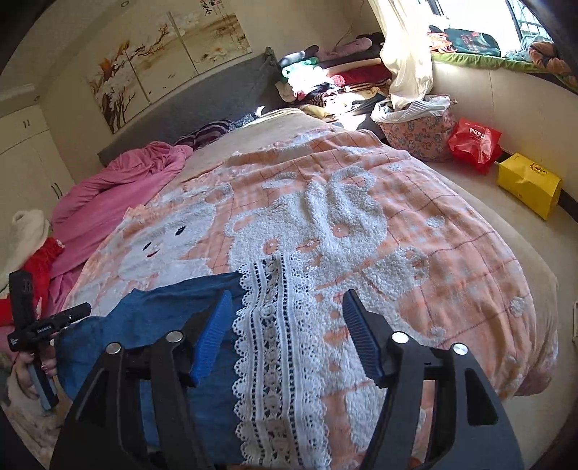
the spot at [279, 52] vs the spot at [415, 129] farther: the spot at [279, 52]
est. distance the spot at [99, 191] to the spot at [252, 94]: 159 cm
more distant of the spot at [178, 294] / the spot at [99, 191]: the spot at [99, 191]
the spot at [322, 108] distance from viewpoint: 136 cm
